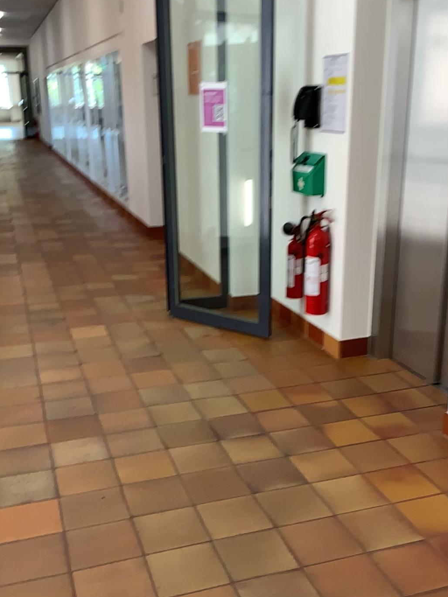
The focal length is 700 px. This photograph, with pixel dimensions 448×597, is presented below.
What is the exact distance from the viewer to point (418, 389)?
3.86 metres

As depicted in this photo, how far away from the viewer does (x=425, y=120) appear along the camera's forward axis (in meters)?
3.86

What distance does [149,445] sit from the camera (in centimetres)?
324

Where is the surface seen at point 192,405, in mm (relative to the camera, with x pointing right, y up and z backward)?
(-166, -563, -3646)

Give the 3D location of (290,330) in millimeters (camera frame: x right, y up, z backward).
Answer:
(456, -218, -4740)

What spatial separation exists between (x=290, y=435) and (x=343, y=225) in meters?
1.43

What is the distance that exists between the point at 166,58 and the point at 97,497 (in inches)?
125

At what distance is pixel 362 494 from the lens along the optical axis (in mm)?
2811

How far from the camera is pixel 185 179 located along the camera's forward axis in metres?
4.94

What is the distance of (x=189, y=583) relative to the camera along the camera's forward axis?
2.30m

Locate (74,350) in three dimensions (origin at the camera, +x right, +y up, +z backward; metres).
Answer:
(-0.94, -0.33, -4.43)

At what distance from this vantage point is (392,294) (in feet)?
13.9

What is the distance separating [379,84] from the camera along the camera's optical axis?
12.9 ft

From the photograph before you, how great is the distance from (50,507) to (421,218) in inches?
99.7

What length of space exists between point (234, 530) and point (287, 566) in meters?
0.28

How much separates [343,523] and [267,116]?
2.62 metres

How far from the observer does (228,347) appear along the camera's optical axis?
4482mm
